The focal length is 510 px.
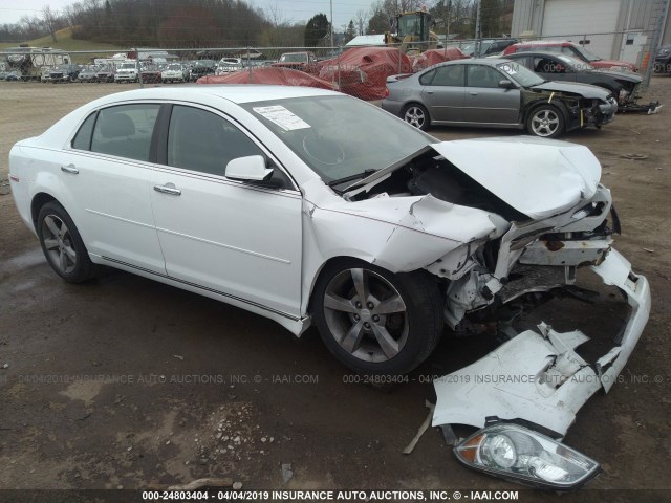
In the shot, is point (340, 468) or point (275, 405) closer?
point (340, 468)

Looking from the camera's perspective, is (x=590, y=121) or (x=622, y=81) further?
(x=622, y=81)

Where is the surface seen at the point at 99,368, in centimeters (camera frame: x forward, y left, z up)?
(329, 152, -75)

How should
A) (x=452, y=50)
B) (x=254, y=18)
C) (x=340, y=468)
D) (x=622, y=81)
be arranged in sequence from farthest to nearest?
(x=254, y=18), (x=452, y=50), (x=622, y=81), (x=340, y=468)

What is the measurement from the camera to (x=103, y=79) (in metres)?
15.2

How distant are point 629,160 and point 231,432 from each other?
8.22 metres

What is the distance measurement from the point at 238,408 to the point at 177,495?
24.2 inches

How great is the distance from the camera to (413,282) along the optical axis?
103 inches

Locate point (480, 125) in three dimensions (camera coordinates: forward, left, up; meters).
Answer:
(10.82, -3.06, 2.66)

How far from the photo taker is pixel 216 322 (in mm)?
3779

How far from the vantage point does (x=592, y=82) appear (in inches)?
461

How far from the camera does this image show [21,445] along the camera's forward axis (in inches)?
104

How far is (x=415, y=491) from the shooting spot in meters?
2.27

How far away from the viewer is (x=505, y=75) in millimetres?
10219

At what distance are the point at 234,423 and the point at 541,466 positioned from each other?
1522 mm

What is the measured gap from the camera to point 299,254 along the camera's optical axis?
2.89 m

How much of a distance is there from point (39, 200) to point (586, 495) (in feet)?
14.7

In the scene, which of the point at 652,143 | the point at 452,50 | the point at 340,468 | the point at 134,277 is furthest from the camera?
the point at 452,50

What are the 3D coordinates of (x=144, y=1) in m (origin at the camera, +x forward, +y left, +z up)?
(28.12, 10.49, 13.71)

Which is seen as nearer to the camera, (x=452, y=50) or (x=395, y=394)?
(x=395, y=394)

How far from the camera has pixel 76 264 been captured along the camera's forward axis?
4.28 m

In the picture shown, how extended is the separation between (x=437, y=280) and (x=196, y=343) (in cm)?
176

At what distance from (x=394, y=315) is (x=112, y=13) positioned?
104 ft
